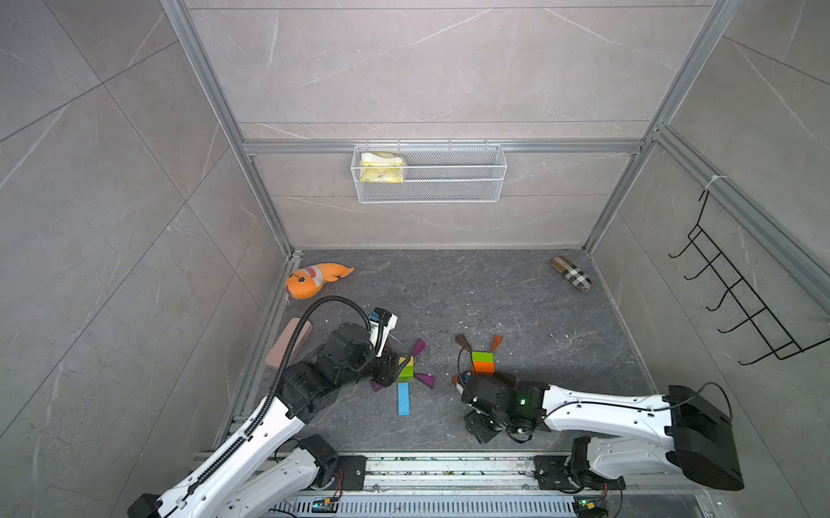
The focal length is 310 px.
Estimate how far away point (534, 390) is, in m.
0.577
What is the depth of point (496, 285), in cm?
112.0
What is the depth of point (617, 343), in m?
0.974
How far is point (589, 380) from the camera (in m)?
0.902
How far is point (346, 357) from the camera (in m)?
0.530
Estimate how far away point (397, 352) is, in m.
0.639
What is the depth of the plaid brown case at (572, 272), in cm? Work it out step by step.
Edges: (554, 256), (590, 289)
Real size ≈ 16.6 cm
Size in the image = √((590 - 554)² + (289 - 256)²) = 49 px
Depth = focal length × real size / size in the image = 310 × 16.6 / 49 = 105.0 cm
